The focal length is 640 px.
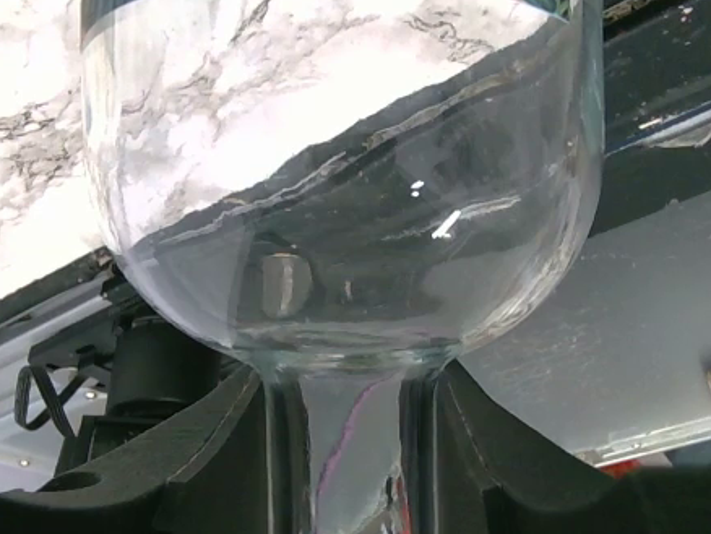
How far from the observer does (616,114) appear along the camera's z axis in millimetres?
287

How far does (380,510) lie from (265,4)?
84mm

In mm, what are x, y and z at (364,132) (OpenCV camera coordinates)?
(1, -17, 82)

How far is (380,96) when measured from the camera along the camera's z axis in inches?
3.19

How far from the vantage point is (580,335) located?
1.499 ft

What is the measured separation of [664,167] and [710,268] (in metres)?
0.118

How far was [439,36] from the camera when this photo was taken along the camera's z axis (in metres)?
0.080

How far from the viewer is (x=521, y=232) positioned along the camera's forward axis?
0.306ft

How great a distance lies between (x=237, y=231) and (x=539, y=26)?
0.162 ft

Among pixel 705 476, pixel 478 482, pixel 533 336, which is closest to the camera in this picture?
pixel 705 476

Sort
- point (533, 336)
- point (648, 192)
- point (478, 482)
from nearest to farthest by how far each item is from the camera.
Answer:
point (478, 482) < point (648, 192) < point (533, 336)

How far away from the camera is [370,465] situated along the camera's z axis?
11.1 cm

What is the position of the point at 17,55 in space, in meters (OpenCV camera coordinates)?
(-0.128, -0.080, 0.246)

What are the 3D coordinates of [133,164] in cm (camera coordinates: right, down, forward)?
(-3.2, -1.5, 9.3)

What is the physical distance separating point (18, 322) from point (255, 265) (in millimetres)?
382

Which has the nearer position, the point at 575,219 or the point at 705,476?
the point at 705,476

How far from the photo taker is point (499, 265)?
0.309 ft

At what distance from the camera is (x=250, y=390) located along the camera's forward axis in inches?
4.41

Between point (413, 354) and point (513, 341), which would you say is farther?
point (513, 341)

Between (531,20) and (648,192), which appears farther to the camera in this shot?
(648,192)

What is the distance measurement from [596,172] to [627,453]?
68.4 cm

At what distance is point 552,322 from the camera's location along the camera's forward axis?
0.438 meters
